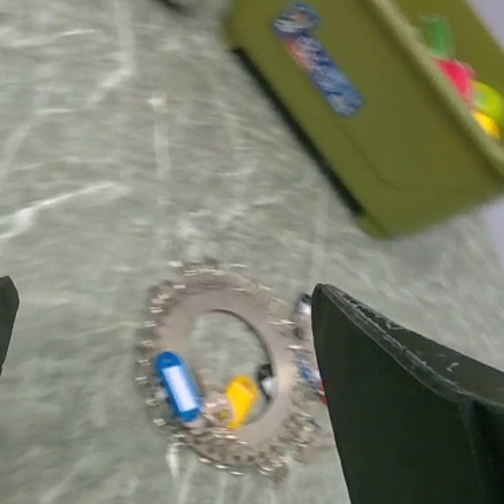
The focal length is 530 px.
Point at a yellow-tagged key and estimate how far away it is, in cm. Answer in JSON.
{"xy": [240, 388], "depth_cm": 38.9}
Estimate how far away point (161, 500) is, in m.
0.32
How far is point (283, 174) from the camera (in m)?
0.55
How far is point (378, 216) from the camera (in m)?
0.56
